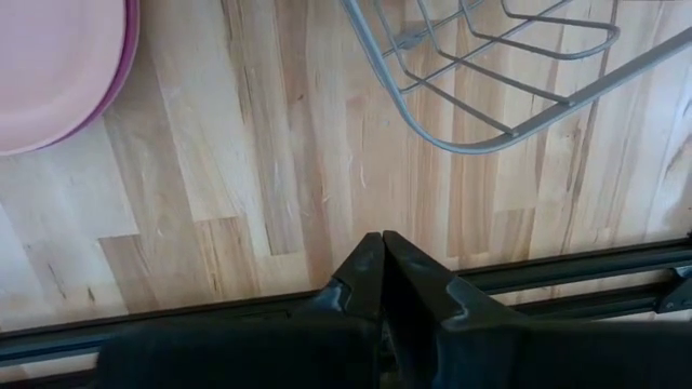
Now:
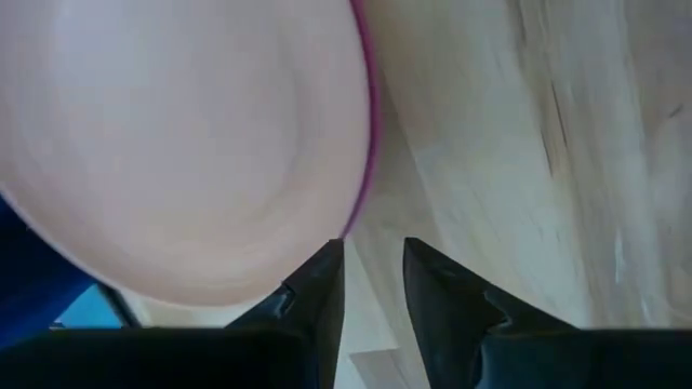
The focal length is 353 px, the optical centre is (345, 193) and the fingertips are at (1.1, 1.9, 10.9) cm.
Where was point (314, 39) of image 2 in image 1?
out of view
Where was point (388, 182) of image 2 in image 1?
[142, 102]
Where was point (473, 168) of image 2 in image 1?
[199, 107]
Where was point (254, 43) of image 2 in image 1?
out of view
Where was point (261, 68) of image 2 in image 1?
out of view
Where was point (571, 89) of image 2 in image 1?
[254, 71]
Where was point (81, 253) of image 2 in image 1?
out of view
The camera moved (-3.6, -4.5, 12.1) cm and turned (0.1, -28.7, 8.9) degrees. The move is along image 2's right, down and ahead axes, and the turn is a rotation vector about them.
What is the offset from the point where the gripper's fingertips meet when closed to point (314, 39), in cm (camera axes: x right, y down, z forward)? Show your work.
Same point in image 1: out of view, so can't triangulate
Depth by eye ≈ 14.4 cm
Right of the camera = (x − centre x) × depth ÷ focal length = (314 − 345) × 14.4 ÷ 353 = -1.3 cm
Down from the camera = (y − centre y) × depth ÷ focal length = (39 − 193) × 14.4 ÷ 353 = -6.3 cm
Offset = (right, down, depth) − fingertips = (-1.3, -6.3, 14.4) − (1.1, 1.9, 10.9) = (-2.4, -8.2, 3.5) cm
Between the fingers? no
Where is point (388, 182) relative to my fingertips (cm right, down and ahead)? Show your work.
Same point in image 1: (142, 102)
Lens distortion: small
Without the rotation = (142, 102) rotated by (-0.1, 28.7, -8.9) degrees = (328, 131)
Parallax in x = 328 − 388 = -60 px
Pixels from centre = 328 − 345 = -17 px
Depth = (focal length × move right − pixels from centre × move ahead) ÷ parallax = (353 × (-3.6) − (-17) × 12.1) ÷ (-60) = (-1270.8 − (-205.7)) ÷ (-60) = -1065.1 ÷ (-60) = 17.8 cm
Right of the camera = (x − centre x) × depth ÷ focal length = (388 − 345) × 17.8 ÷ 353 = 2.2 cm
Down from the camera = (y − centre y) × depth ÷ focal length = (182 − 193) × 17.8 ÷ 353 = -0.6 cm
Offset = (right, down, depth) − fingertips = (2.2, -0.6, 17.8) − (1.1, 1.9, 10.9) = (1.1, -2.5, 6.9) cm
Between the fingers? no
